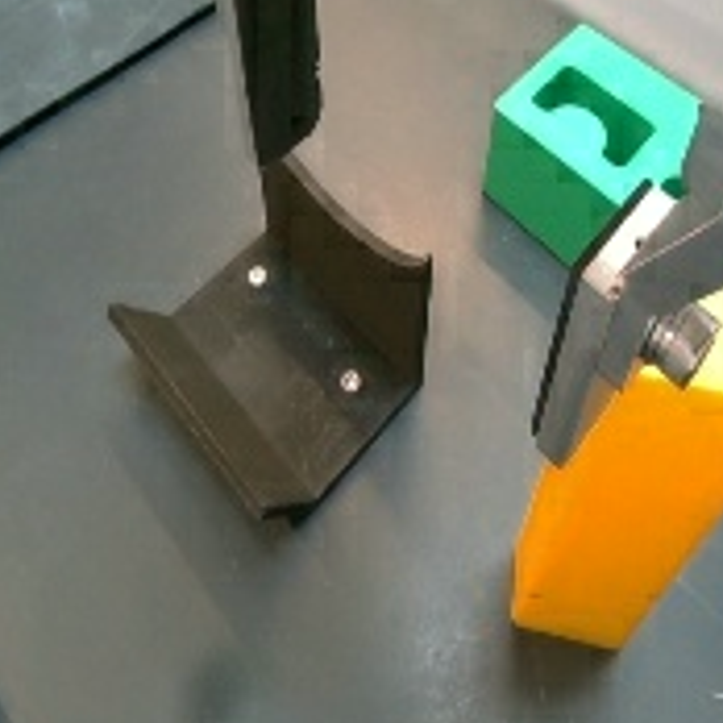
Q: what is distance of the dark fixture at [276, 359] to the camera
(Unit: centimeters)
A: I'd estimate 34.6 centimeters.
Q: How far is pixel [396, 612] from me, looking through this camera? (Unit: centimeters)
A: It's 29.1 centimeters away.
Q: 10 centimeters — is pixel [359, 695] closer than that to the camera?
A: Nope.
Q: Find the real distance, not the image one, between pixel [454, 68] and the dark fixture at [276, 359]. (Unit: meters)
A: Around 0.226 meters, point to point.
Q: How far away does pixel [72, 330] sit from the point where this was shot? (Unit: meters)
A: Looks like 0.366 meters.
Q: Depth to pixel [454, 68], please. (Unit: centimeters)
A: That's 46.4 centimeters.
